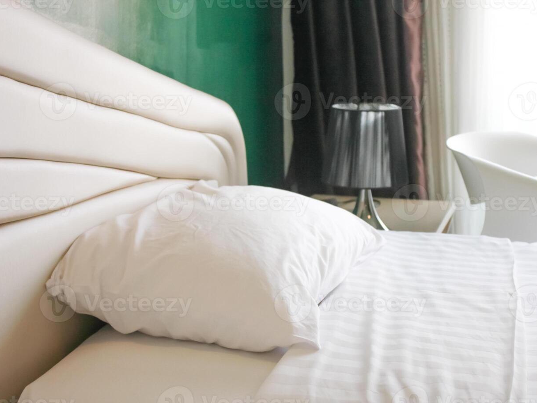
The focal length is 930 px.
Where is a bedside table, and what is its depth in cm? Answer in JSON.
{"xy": [404, 212], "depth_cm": 270.7}
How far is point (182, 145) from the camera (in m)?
2.140
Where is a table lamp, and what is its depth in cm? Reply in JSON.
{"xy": [366, 153], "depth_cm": 256.3}
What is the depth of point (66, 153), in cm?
178.4
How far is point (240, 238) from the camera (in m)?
1.819
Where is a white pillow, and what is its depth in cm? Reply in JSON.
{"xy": [215, 265], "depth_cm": 176.5}
